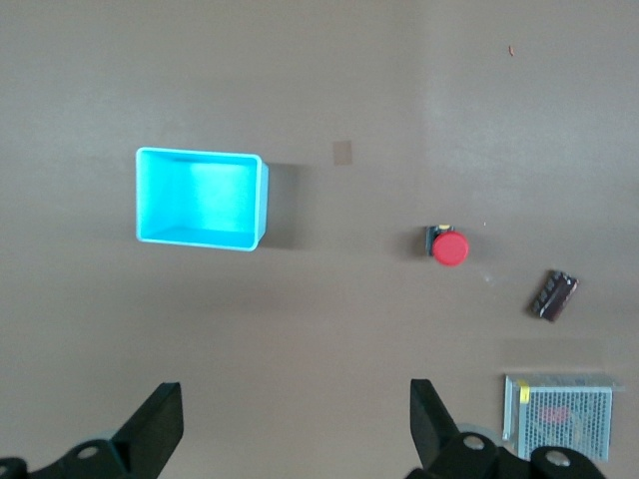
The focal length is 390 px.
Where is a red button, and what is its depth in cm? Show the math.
Location: (451, 248)
Endpoints: (432, 248), (468, 248)
Span in the image = 468 - 432 = 36 px
Actual span ~ 3.8 cm
Distance from the camera = focal length * actual span / span in the image = 390 * 3.8 / 36 = 41.2 cm
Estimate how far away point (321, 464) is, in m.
0.561
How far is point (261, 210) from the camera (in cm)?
46.0
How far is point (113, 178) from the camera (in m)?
0.518
